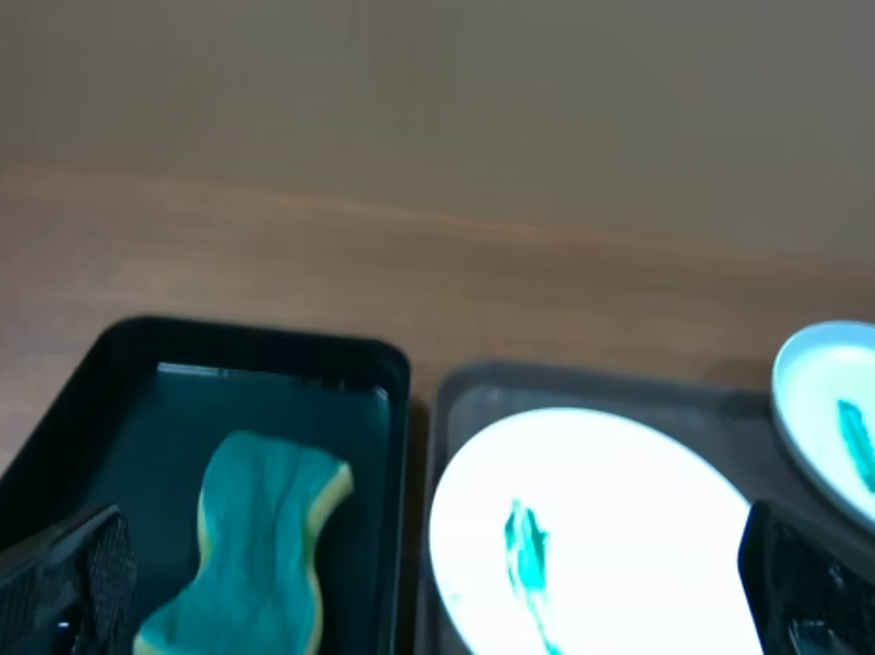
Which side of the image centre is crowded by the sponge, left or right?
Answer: left
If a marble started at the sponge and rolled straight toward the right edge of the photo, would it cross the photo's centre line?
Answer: yes
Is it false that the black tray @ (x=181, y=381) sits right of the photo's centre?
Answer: yes
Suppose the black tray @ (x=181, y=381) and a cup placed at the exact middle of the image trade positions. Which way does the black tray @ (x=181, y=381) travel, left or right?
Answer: right
